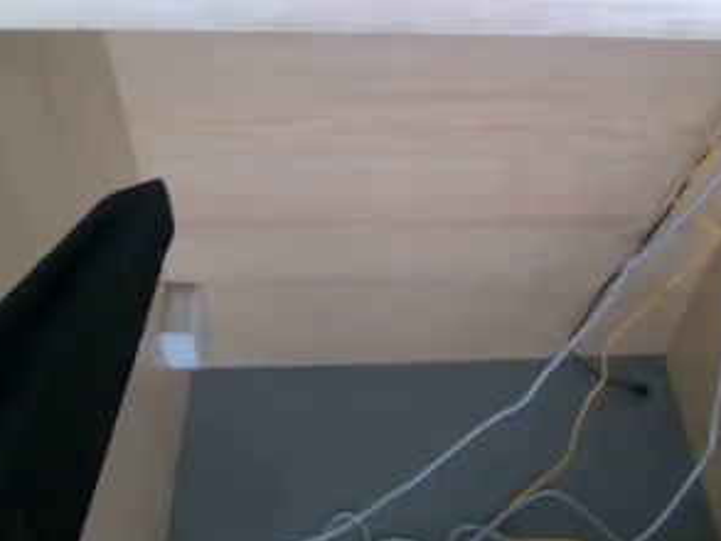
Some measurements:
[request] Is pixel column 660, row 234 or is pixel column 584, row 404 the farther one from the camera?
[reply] pixel column 584, row 404
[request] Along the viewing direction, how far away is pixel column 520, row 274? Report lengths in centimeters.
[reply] 107.7 cm
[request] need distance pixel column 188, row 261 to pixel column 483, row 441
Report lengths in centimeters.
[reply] 47.9 cm
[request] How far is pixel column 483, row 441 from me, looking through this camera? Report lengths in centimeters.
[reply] 114.7 cm
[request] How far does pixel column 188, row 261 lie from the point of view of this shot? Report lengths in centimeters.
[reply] 104.8 cm
